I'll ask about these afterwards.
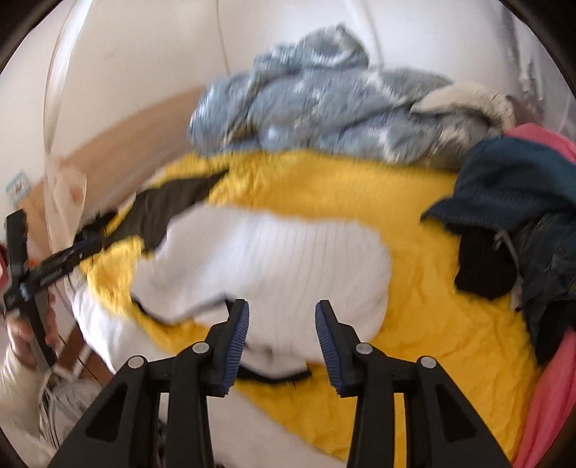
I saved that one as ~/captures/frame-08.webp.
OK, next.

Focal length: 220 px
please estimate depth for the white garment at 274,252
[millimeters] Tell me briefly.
301 millimetres from the camera.
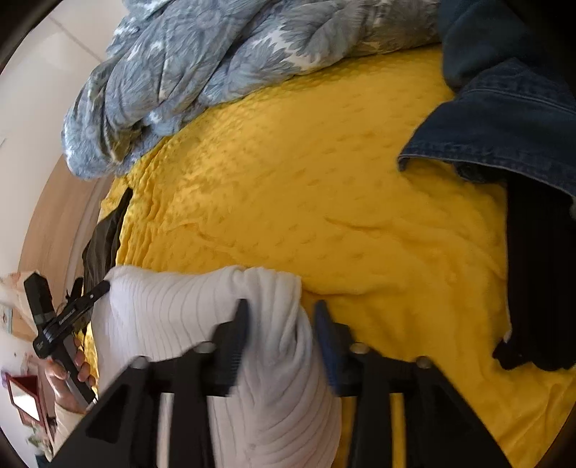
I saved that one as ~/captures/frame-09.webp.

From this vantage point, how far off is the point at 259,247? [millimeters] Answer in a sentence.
The depth is 186 millimetres.
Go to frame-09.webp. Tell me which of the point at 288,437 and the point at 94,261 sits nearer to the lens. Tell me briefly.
Looks like the point at 288,437.
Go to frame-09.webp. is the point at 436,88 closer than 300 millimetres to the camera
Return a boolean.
true
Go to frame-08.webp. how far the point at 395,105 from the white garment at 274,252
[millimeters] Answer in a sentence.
That's roughly 490 millimetres.
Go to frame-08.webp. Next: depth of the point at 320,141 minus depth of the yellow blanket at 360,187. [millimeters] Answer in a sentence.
It's 121 millimetres farther away.
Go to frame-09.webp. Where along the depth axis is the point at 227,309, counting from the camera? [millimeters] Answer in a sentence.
The camera is 120 millimetres from the point at 227,309.
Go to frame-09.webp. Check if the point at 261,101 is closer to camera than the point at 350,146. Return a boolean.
false
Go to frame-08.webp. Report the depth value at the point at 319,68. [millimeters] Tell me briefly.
480 millimetres, roughly.
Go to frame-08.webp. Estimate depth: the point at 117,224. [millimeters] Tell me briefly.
Roughly 594 millimetres from the viewpoint.
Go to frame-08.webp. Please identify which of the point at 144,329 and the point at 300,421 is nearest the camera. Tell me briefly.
The point at 300,421, by the look of it.
